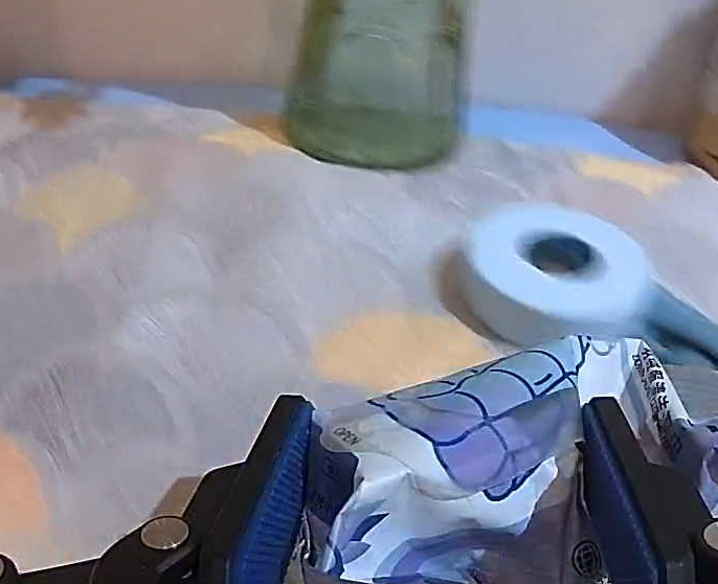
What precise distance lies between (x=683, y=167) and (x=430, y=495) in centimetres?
31.3

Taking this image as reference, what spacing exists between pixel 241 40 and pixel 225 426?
25.0 centimetres

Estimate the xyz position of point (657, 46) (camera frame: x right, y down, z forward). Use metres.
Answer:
(0.185, -0.153, 0.350)

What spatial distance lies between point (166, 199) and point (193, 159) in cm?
3.2

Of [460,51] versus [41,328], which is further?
[460,51]

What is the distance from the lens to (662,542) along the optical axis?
0.235 ft

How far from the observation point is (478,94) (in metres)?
0.37

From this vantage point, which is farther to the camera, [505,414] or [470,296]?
[470,296]

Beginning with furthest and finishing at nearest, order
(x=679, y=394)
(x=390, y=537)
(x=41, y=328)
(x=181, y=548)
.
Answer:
(x=41, y=328)
(x=679, y=394)
(x=390, y=537)
(x=181, y=548)

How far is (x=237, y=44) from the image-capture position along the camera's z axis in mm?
347

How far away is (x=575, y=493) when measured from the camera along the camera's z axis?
0.10m

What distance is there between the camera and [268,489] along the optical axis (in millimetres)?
87

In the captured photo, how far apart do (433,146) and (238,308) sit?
0.460ft

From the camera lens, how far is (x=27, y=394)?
0.17 metres

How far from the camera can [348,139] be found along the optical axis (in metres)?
0.29

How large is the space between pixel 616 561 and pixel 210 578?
57mm

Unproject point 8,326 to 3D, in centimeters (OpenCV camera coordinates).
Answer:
(-11.7, 1.3, 19.1)

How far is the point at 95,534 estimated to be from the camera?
0.15 metres

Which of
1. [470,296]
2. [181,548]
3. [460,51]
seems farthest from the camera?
[460,51]

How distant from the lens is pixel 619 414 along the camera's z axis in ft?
0.34

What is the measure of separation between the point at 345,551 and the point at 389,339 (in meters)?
0.12

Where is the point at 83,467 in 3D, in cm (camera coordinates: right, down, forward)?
(-7.5, 4.8, 15.9)
